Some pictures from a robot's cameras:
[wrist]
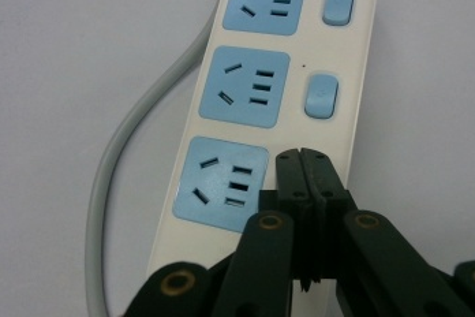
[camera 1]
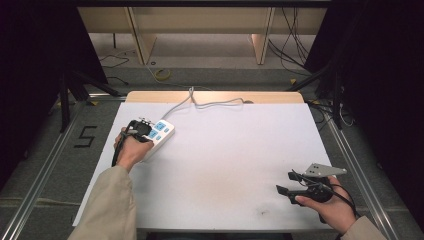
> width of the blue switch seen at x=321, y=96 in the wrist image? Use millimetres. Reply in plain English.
A grasp on the blue switch seen at x=321, y=96 in the wrist image requires a jaw opening of about 11 mm.
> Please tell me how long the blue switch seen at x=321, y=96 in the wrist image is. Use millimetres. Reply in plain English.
The longest measurement of the blue switch seen at x=321, y=96 in the wrist image is around 19 mm.
